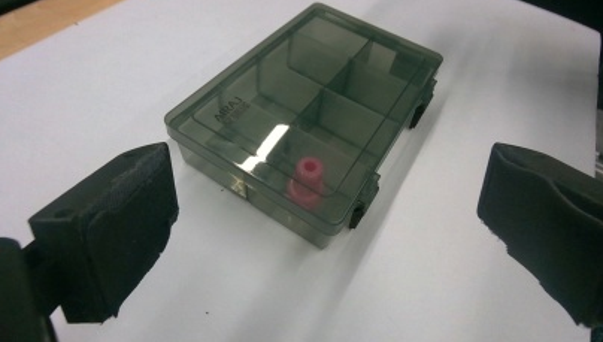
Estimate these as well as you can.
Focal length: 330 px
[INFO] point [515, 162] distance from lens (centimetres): 7.5
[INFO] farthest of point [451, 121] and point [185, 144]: point [451, 121]
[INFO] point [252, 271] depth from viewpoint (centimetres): 20.7
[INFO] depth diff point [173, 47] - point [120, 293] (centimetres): 25.8
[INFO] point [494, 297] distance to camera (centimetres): 21.1
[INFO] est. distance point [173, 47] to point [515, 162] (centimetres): 33.0
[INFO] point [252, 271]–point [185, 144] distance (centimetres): 9.3
